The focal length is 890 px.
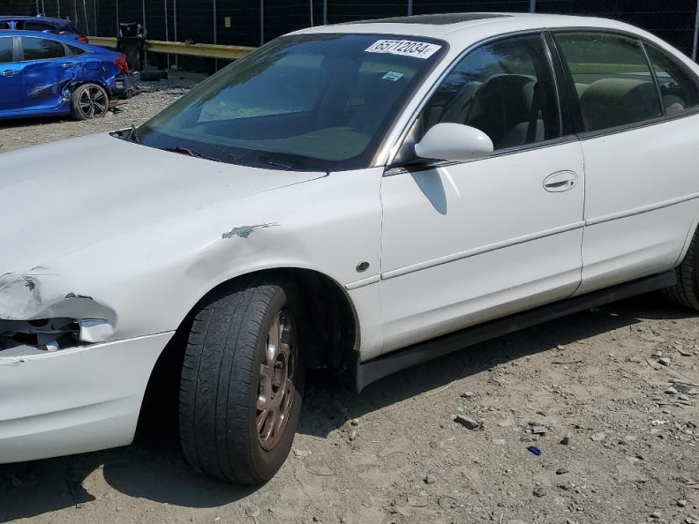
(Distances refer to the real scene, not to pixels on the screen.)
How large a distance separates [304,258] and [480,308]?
100cm

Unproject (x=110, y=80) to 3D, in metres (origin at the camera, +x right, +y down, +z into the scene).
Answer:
(-3.70, -2.81, 13.39)

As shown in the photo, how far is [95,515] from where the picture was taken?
3.10 metres

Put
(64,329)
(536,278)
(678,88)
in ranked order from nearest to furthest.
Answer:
(64,329) → (536,278) → (678,88)

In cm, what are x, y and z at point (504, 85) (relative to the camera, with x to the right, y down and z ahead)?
(69, -79, 399)

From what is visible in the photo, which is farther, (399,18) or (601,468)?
(399,18)

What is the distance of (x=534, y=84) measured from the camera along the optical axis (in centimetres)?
410

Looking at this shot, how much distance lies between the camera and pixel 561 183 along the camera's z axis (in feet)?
13.2

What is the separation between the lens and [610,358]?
4.54 m

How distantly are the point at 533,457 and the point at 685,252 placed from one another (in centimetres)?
176

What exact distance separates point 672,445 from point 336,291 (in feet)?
4.92

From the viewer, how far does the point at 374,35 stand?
13.5ft

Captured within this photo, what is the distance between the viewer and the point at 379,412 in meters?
3.93

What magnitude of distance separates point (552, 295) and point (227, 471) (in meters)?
1.80

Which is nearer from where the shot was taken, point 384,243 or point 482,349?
point 384,243

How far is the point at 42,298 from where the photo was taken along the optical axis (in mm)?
2727

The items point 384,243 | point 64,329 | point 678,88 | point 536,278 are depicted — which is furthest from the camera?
point 678,88

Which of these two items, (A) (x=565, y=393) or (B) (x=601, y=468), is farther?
(A) (x=565, y=393)

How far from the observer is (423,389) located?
417cm

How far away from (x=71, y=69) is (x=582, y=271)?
34.2 ft

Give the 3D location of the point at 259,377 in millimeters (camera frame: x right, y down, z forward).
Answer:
(-313, 395, 3071)

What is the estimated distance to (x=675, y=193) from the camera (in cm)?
455

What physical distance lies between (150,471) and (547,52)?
2.57 metres
